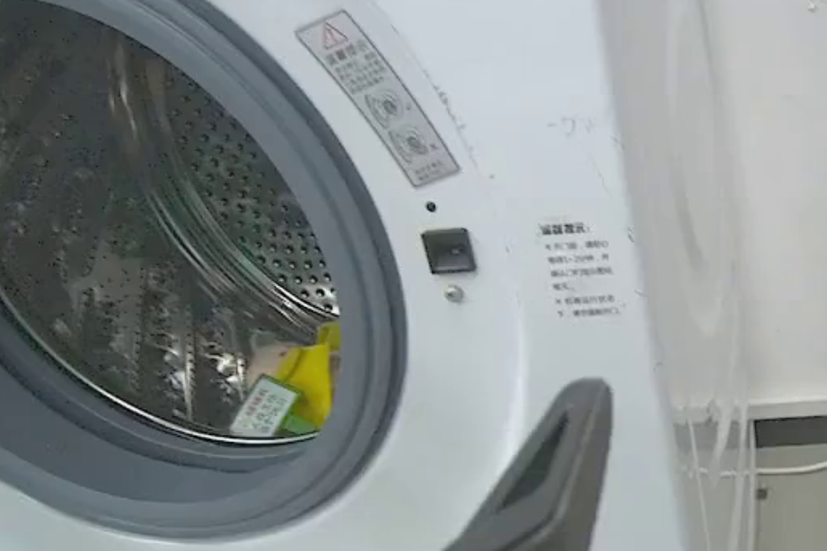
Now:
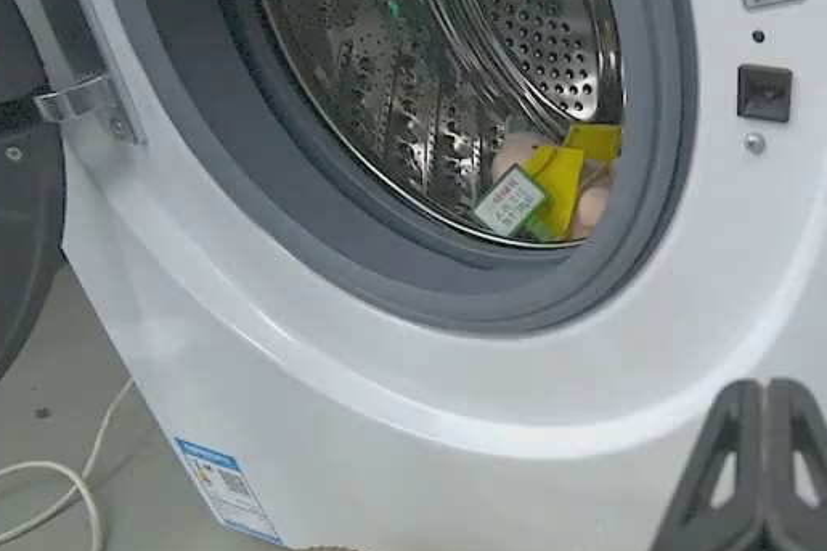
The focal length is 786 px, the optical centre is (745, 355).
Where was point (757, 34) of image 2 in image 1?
[429, 205]
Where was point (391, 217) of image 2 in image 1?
[148, 446]
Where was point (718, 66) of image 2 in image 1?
[405, 238]
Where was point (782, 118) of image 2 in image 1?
[470, 267]
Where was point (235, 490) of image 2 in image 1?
out of view
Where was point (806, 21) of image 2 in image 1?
[465, 188]
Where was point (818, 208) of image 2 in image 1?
[520, 335]
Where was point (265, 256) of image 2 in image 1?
[13, 511]
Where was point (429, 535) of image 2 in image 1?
out of view
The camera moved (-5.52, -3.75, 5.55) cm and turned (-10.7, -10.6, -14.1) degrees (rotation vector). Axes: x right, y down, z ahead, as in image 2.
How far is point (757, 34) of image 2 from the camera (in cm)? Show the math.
Same point in image 1: (429, 205)
Lens distortion: small
With the camera's turn undone = (429, 205) rotated by (10.7, 10.6, 14.1) degrees = (636, 1)
Shift in x = 636 - 757 = -121 px
Pixels from centre = 636 - 745 = -109 px
Depth = (focal length * move right - pixels from centre * move ahead) / shift = (786 * (-5.52) - (-109) * 5.55) / (-121) = (-4338.72 - (-604.95)) / (-121) = -3733.77 / (-121) = 30.9 cm
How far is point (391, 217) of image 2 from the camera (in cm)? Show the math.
Same point in image 1: (148, 446)
Lens distortion: too large to triangulate
Depth: about 52.5 cm
